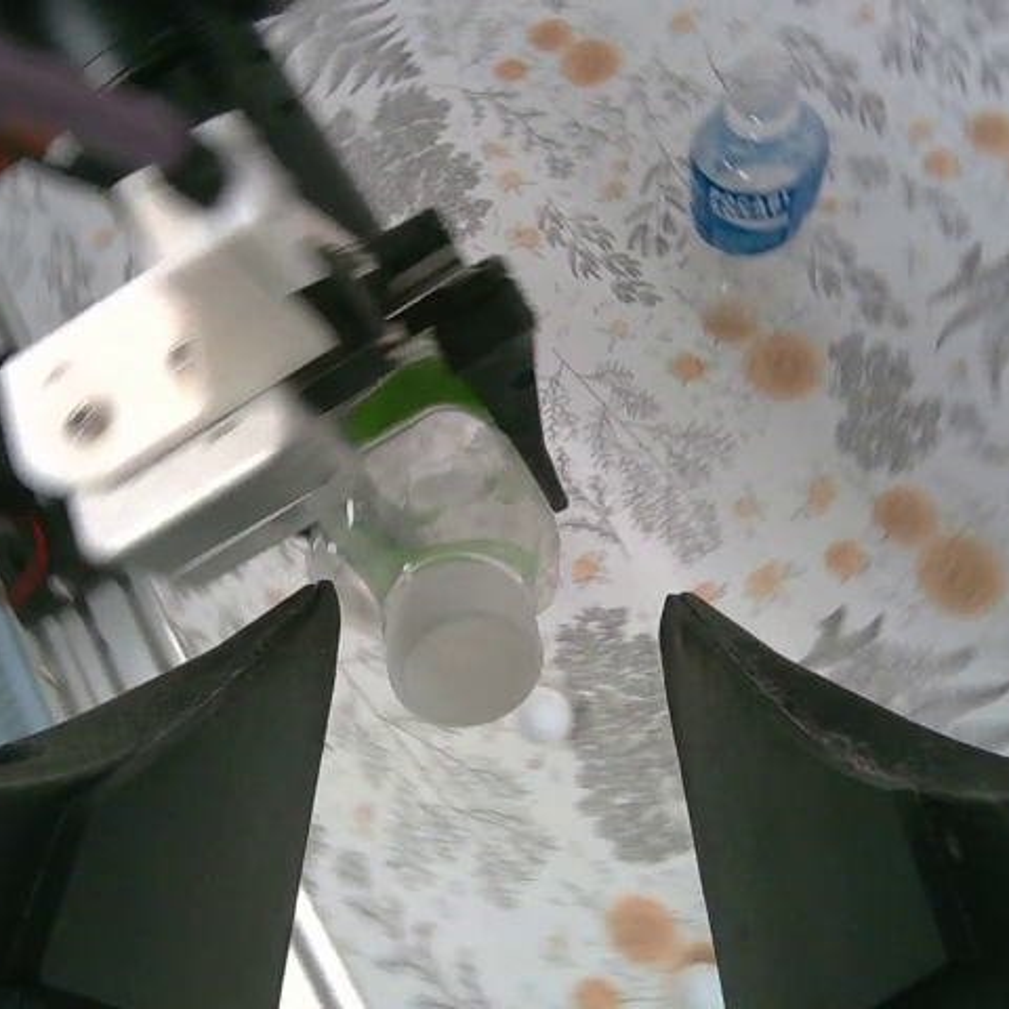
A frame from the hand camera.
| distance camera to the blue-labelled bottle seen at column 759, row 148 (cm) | 36.8 |
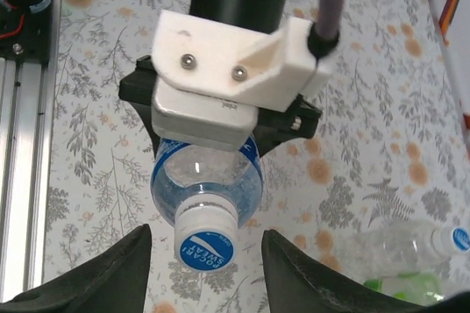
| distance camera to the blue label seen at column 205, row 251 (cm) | 15.7 |
